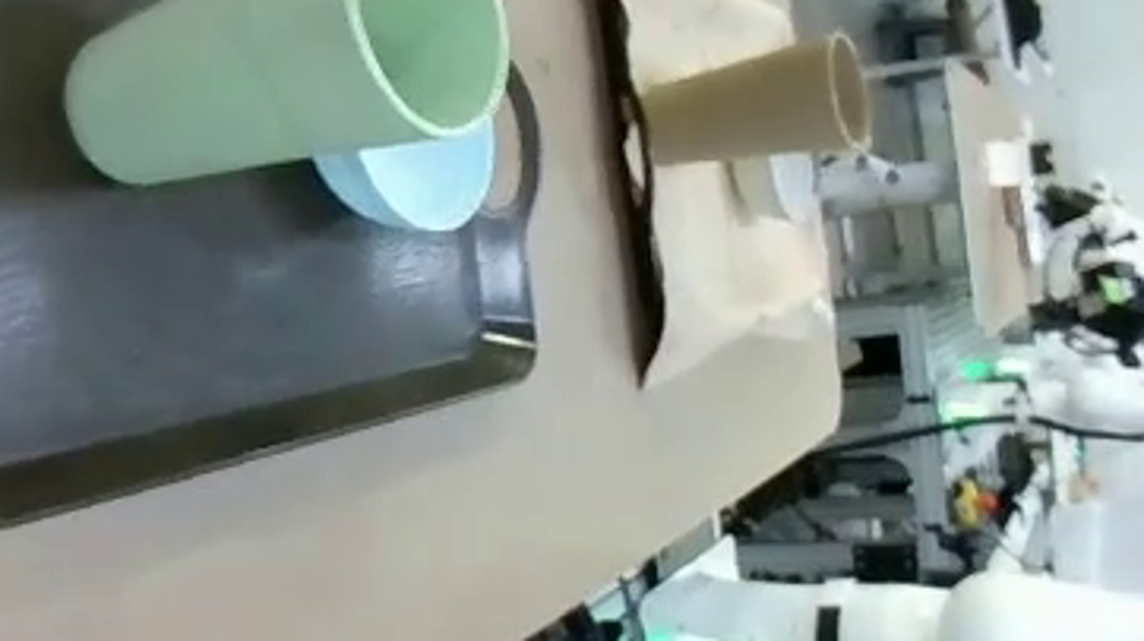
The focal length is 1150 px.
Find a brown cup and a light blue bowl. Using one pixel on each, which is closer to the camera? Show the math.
Brown cup: at (788, 99), depth ≈ 78.4 cm
Light blue bowl: at (428, 184), depth ≈ 53.9 cm
Compare the depths: 53.9 < 78.4
Closer: light blue bowl
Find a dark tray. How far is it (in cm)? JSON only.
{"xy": [105, 342], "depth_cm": 44.0}
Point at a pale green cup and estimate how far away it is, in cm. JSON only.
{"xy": [352, 36], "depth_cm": 33.5}
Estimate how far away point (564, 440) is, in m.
0.740
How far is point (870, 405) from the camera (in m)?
2.772
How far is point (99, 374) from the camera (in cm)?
43.5
